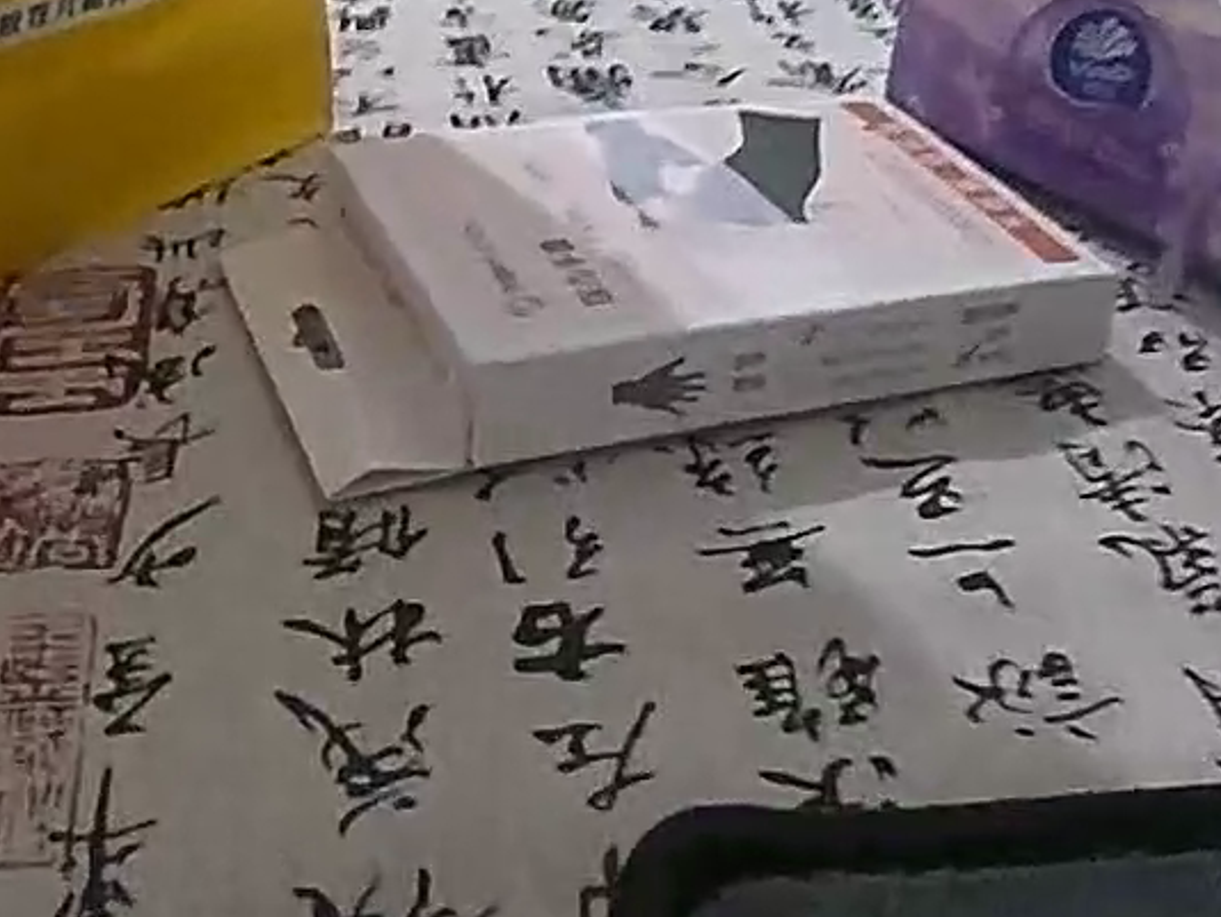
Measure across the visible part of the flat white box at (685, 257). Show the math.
Real span ≈ 15.7 cm
Edge pixels: (250, 336), (1020, 198)
Span in pixels = √((1020 − 250)² + (336 − 198)²) = 782 px
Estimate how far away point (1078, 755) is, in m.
0.244
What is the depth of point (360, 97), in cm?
42.7
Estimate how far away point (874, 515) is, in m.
0.287
